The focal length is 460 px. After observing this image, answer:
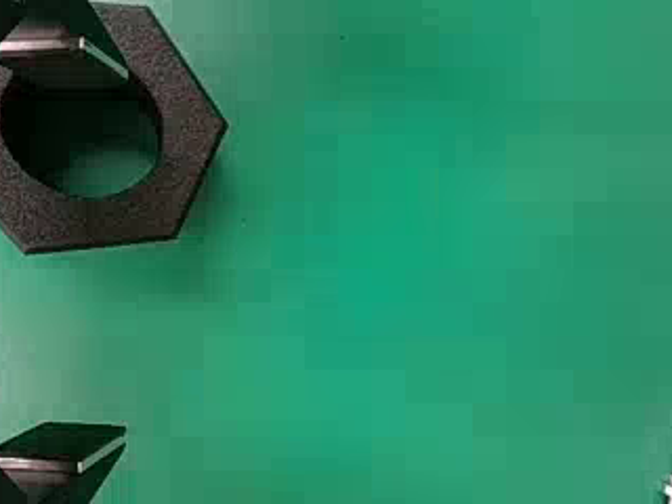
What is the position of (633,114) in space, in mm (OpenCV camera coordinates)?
(234, -109, 349)

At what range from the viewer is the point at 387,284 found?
28.6cm

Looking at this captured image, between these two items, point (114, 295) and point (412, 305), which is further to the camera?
point (412, 305)

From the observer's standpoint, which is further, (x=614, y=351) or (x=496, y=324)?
(x=614, y=351)

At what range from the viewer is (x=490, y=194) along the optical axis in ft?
1.006

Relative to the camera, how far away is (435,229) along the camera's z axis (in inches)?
11.60

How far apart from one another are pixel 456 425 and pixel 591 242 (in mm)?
173

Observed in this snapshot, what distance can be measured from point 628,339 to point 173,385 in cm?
35.1

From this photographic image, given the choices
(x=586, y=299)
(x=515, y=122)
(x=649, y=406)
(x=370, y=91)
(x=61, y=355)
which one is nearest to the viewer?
(x=61, y=355)

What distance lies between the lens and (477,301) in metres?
0.310

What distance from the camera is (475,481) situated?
1.048 feet

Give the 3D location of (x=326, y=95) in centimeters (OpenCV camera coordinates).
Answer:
(-0.5, -9.1, 26.6)

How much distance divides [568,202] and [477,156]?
0.286 ft

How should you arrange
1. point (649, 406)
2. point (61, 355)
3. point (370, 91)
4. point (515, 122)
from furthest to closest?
point (649, 406)
point (515, 122)
point (370, 91)
point (61, 355)

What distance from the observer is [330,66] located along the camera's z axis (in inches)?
10.44

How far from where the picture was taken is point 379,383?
288mm

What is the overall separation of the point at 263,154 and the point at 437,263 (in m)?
0.131

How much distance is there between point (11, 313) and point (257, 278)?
0.399 feet

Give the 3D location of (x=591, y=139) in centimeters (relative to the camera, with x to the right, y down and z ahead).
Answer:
(19.2, -8.5, 33.4)

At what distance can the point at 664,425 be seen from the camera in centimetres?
38.6

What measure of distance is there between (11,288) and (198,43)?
0.516ft

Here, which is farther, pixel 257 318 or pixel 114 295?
pixel 257 318

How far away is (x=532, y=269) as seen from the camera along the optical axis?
1.065 feet
